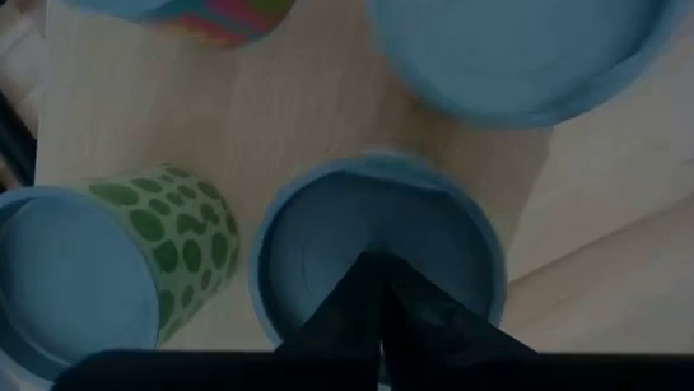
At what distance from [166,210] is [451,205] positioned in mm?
88

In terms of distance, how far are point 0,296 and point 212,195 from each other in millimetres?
73

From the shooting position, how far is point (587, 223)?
0.29 metres

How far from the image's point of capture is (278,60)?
15.1cm

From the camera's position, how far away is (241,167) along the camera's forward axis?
0.530 ft

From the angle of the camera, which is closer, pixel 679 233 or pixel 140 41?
pixel 140 41

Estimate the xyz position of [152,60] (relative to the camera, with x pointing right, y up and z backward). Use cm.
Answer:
(-7.4, 5.1, -15.7)

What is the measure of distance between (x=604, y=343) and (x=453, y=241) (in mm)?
266

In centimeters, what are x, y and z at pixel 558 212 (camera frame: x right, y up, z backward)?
(14.9, -1.2, -28.9)

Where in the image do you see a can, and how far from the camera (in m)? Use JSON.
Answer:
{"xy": [326, 234], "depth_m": 0.120}

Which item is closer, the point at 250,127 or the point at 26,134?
the point at 250,127

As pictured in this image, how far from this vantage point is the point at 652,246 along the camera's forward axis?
285 millimetres

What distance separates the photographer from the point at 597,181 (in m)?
0.28

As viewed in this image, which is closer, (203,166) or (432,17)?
(432,17)

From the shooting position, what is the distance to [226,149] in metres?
0.16

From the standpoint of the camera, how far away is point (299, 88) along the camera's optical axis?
0.15m

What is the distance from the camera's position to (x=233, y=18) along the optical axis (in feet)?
0.40

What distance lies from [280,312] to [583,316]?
0.27 metres
